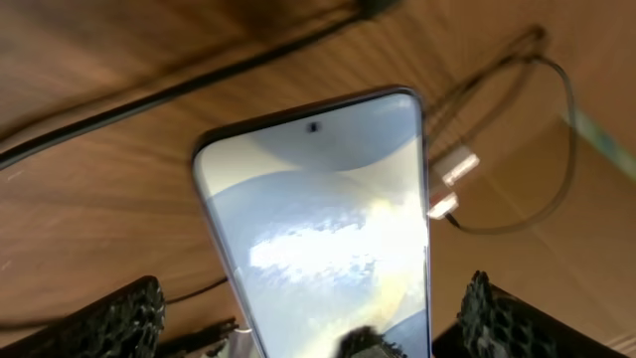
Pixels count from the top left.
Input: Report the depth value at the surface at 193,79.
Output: 5.1 inches.
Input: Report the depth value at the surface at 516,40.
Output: 10.2 inches.
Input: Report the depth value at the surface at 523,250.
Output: 29.8 inches.
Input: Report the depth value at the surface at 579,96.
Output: 24.0 inches.
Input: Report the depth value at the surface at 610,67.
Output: 20.8 inches.
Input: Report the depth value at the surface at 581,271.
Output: 27.7 inches.
